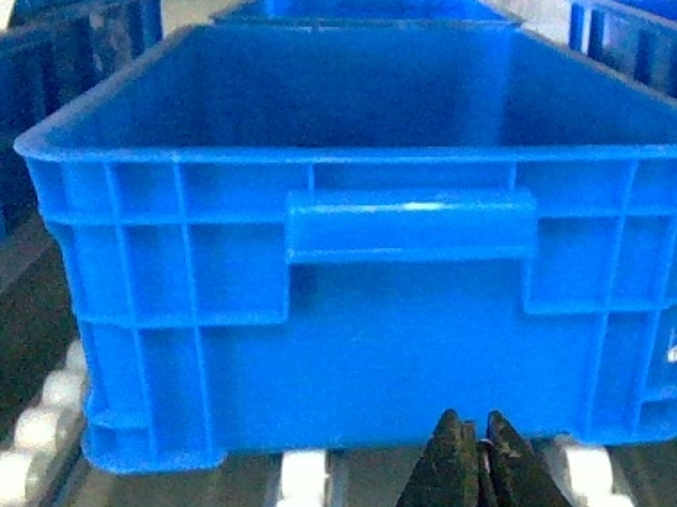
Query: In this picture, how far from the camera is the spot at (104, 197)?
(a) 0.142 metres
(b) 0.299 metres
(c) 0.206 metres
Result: (b)
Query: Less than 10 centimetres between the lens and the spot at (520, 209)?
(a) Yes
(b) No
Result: (b)
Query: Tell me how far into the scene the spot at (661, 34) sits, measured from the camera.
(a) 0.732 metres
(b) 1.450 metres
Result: (a)
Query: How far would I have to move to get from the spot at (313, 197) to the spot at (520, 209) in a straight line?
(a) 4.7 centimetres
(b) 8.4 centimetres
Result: (b)
